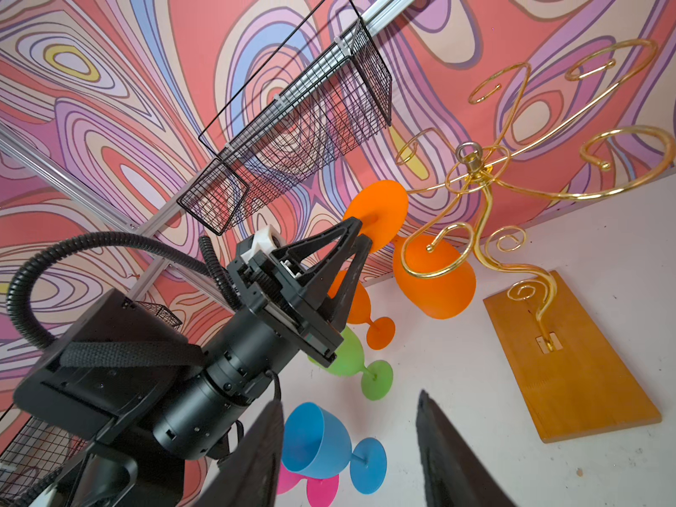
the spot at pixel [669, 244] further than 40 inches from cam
Nope
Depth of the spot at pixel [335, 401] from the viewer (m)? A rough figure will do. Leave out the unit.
0.61
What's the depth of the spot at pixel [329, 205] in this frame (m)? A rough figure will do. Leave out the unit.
0.68
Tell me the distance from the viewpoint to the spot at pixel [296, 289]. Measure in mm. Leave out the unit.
198
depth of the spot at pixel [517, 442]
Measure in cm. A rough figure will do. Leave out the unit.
37
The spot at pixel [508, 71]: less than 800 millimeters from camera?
Yep
